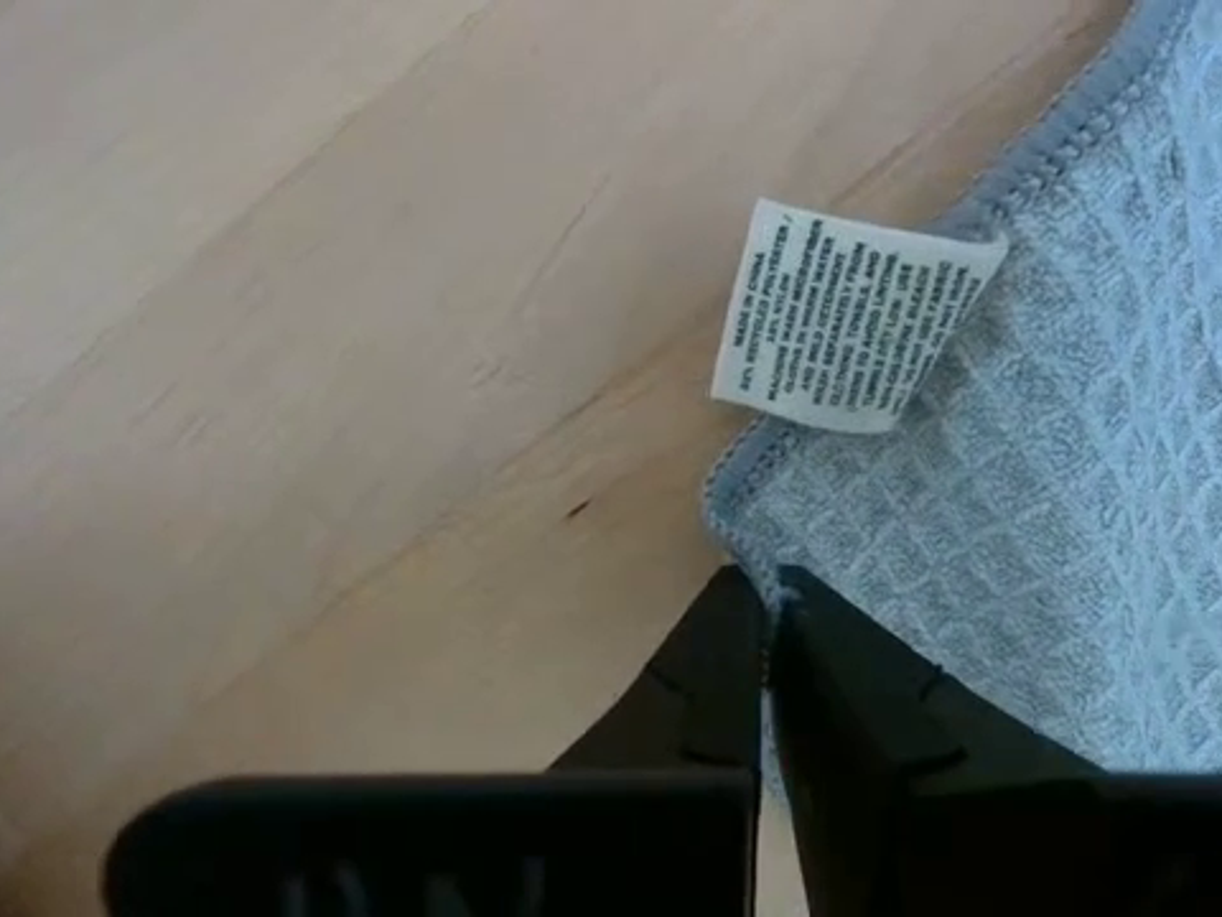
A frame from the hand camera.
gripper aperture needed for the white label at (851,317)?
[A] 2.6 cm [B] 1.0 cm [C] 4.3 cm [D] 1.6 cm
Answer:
A
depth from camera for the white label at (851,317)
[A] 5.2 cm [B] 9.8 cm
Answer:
B
